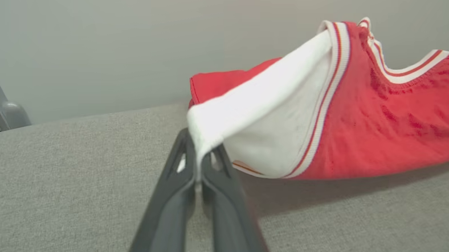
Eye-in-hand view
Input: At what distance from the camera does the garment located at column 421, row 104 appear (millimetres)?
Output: about 275 millimetres
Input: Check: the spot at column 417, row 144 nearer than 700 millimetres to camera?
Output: yes
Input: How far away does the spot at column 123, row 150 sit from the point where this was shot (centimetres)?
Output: about 28.2 centimetres
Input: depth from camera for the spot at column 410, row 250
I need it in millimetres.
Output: about 226 millimetres
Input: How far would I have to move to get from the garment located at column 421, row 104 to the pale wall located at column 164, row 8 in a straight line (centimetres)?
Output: about 39.6 centimetres
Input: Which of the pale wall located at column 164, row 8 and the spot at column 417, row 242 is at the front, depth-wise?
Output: the spot at column 417, row 242
